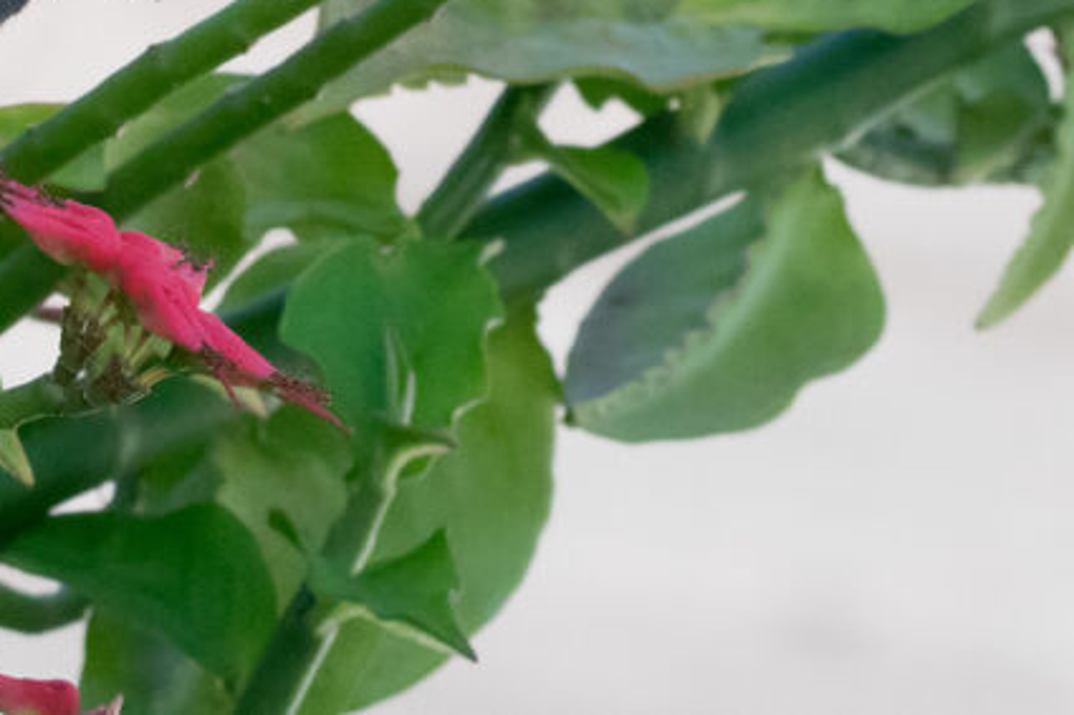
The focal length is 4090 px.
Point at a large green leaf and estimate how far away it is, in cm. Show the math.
Position in the image: (554, 11)
Edges: (322, 21), (756, 31)
Size in the image = √((756 - 322)² + (31 - 21)²) = 434 px
Physical size ≈ 5.8 cm
Depth = focal length · physical size / size in the image = 4090 · 5.8 / 434 = 54.7 cm
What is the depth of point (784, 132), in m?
0.56
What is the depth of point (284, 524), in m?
0.52
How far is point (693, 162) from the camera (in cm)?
56.2
